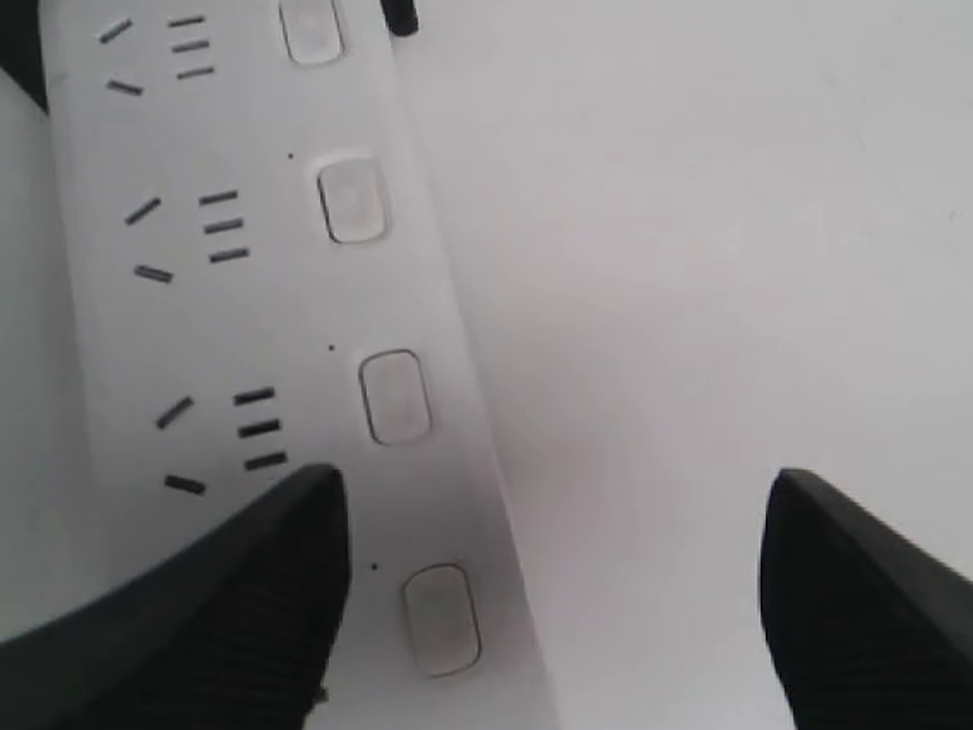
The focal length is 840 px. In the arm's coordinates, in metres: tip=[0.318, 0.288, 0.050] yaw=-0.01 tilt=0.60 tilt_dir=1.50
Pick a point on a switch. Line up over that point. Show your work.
Switch: pixel (437, 619)
Where the gripper would land: (535, 561)
Error right in the picture ~ -0.019 m
Error up in the picture ~ -0.009 m
Picture right, in the arm's axes = (cos(yaw), sin(yaw)) = (cos(-0.01), sin(-0.01)) = (1.000, -0.010)
Picture up, in the arm's axes = (-sin(yaw), cos(yaw)) = (0.010, 1.000)
Move = error right * picture right + error up * picture up = -0.019 * (1.000, -0.010) + (-0.009) * (0.010, 1.000) = (-0.019, -0.009) m
Goal = tip + move = (0.318, 0.288) + (-0.019, -0.009) = (0.299, 0.279) m
Distance to move = sqrt((-0.019)**2 + (-0.009)**2) = 0.021 m
Lined up before moving (within 0.02 m)? 0.021 >= 0.02, so no
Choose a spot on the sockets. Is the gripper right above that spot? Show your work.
Sockets: pixel (213, 439)
Where the gripper would land: (535, 561)
Error right in the picture ~ -0.060 m
Error up in the picture ~ 0.021 m
Picture right, in the arm's axes = (cos(yaw), sin(yaw)) = (cos(-0.01), sin(-0.01)) = (1.000, -0.010)
Picture up, in the arm's axes = (-sin(yaw), cos(yaw)) = (0.010, 1.000)
Move = error right * picture right + error up * picture up = -0.060 * (1.000, -0.010) + 0.021 * (0.010, 1.000) = (-0.060, 0.022) m
Goal = tip + move = (0.318, 0.288) + (-0.060, 0.022) = (0.258, 0.310) m
Distance to move = sqrt((-0.060)**2 + 0.022**2) = 0.064 m
Lined up (within 0.02 m)? 0.064 >= 0.02, so no
